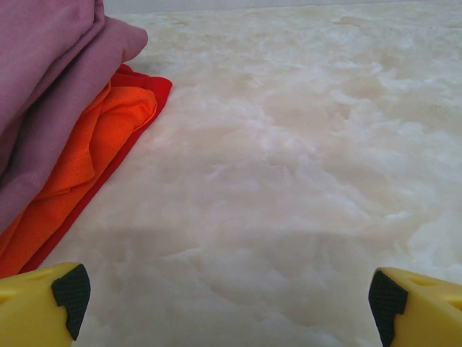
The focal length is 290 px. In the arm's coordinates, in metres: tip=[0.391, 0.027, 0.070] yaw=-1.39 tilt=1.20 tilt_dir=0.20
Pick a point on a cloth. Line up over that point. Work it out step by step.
Cloth: at (63, 50)
Spot straight below the gripper: (233, 328)
Offset right in the picture ≈ -0.095 m
Offset up in the picture ≈ 0.126 m
Picture right, in the arm's axes = (cos(yaw), sin(yaw)) = (cos(-1.39), sin(-1.39)) = (0.180, -0.984)
Picture up, in the arm's axes = (-sin(yaw), cos(yaw)) = (0.984, 0.180)
Move = offset right · picture right + offset up · picture up = -0.095 · (0.180, -0.984) + 0.126 · (0.984, 0.180) = (0.107, 0.116) m
New position = tip + move = (0.391, 0.027) + (0.107, 0.116) = (0.498, 0.143) m
Length of the move = √(0.107² + 0.116²) = 0.158 m
Lined up before moving (within 0.02 m)? 0.158 ≥ 0.02, so no
